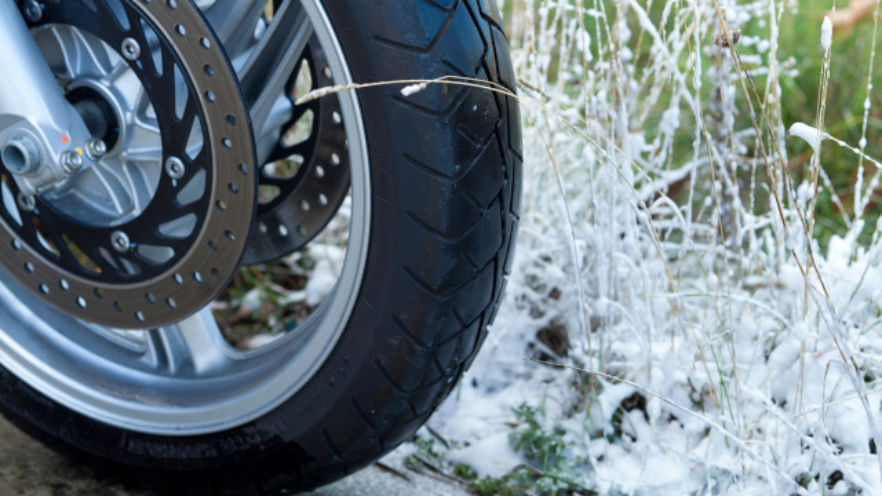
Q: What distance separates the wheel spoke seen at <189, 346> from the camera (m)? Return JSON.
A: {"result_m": 1.130}
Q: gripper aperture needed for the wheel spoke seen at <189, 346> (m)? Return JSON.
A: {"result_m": 0.057}
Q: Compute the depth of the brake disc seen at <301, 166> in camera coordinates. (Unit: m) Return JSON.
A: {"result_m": 1.157}
